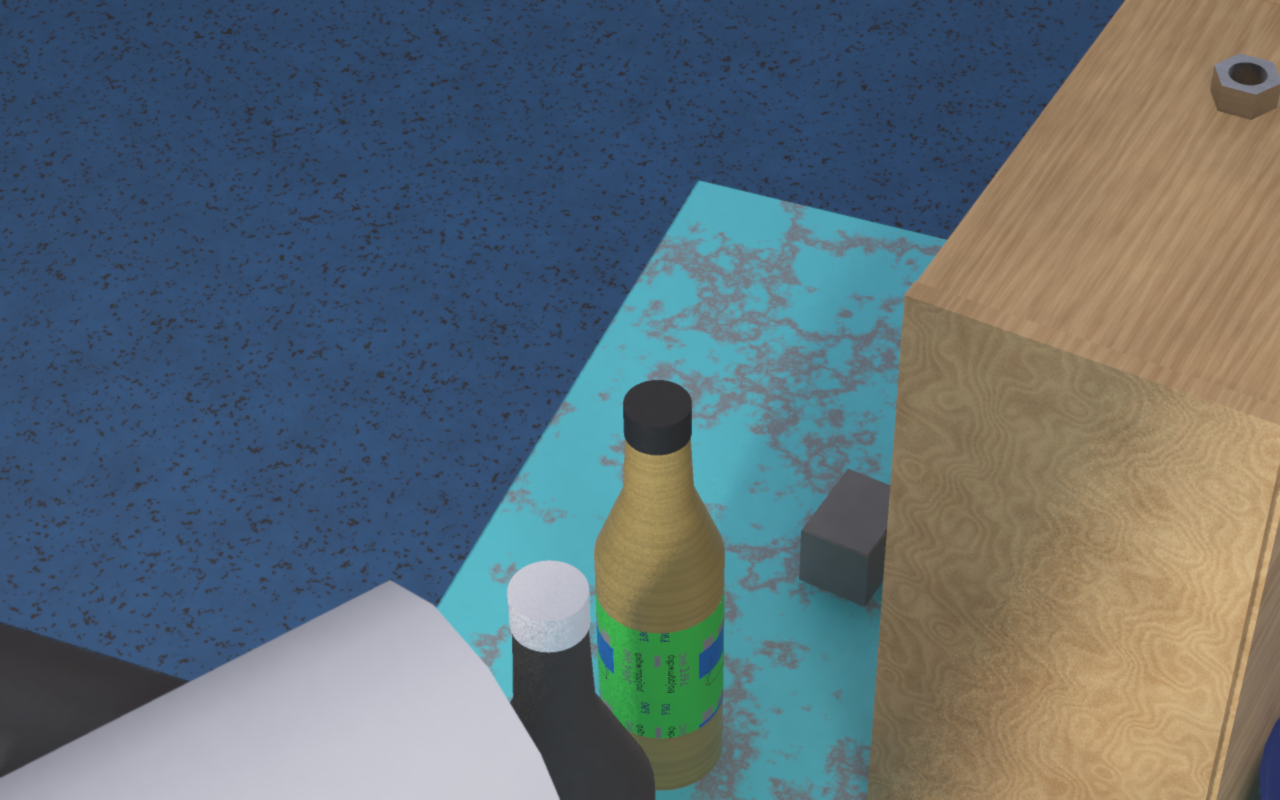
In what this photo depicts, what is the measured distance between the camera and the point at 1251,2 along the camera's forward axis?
3.810ft

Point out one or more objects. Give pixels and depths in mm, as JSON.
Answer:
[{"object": "bottle", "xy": [662, 594], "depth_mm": 1161}, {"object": "block", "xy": [847, 539], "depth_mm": 1323}]

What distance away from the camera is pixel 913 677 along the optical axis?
3.818 feet

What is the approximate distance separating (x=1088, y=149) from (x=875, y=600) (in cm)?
34.0

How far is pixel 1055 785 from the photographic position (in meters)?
1.160

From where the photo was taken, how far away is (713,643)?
1202mm

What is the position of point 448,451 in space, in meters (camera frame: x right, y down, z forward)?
(-0.183, 0.049, 2.472)

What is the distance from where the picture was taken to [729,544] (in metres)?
1.375

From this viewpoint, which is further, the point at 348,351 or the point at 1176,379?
the point at 348,351

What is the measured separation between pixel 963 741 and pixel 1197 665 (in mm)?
144

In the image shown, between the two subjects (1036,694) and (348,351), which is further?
(348,351)

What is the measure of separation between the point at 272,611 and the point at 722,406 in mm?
969

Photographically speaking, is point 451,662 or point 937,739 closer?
point 451,662

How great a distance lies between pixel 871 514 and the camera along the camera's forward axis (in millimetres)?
1336

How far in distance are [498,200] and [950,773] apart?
162.8cm

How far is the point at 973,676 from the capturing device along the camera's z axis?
1142 mm

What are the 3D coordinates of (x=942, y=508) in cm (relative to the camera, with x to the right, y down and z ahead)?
(12.7, 4.6, 108.4)

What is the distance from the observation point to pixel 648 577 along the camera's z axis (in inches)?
45.58
